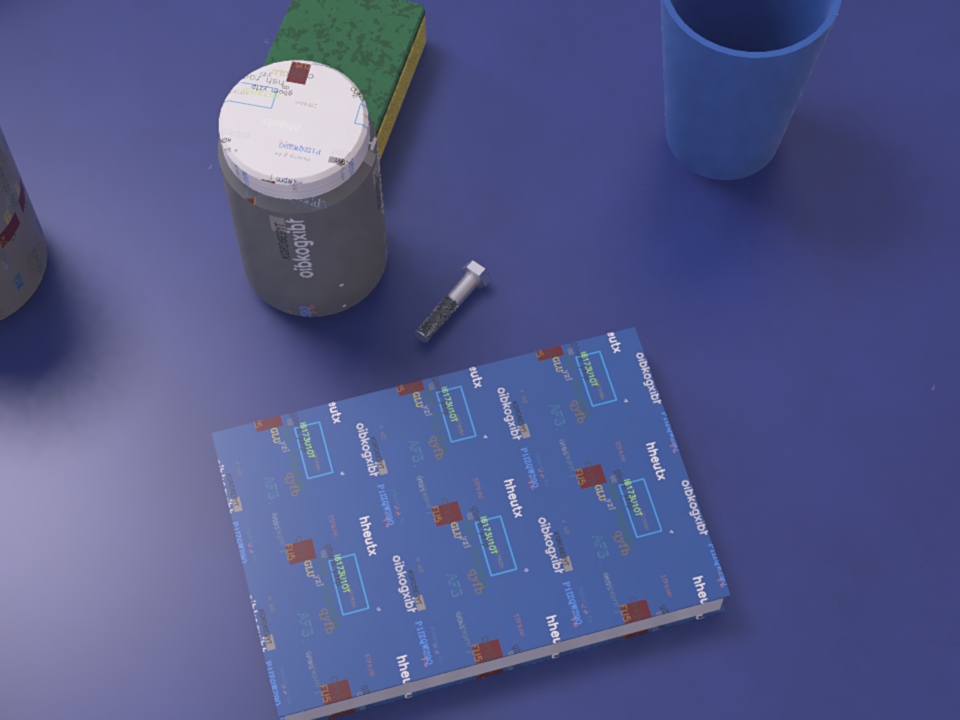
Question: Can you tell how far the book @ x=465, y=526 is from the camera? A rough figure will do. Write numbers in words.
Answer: Eight hundred seventeen millimetres.

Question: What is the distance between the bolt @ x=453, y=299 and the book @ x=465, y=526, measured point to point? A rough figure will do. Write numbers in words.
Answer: One hundred seventeen millimetres.

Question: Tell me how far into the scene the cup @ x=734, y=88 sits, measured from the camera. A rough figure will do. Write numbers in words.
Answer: Eight hundred thirty-seven millimetres.

